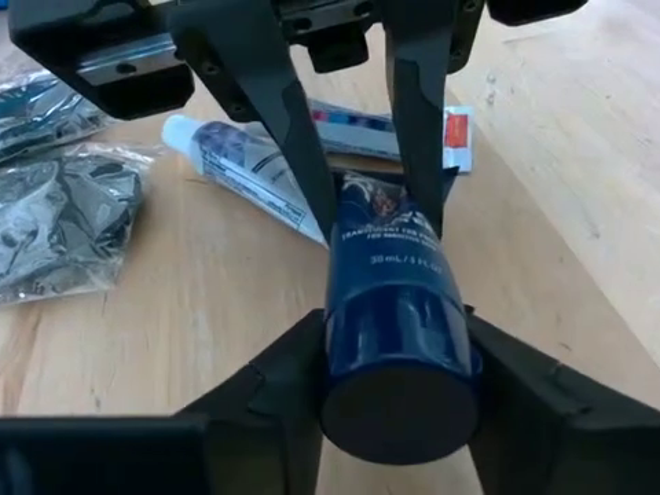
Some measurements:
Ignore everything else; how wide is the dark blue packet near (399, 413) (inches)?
Approx. 1.0 in.

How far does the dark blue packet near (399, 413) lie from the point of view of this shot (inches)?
Approx. 3.0 in.

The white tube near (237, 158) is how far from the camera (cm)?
Approx. 17.8 cm.

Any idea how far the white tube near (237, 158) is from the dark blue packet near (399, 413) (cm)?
Approx. 13.1 cm.

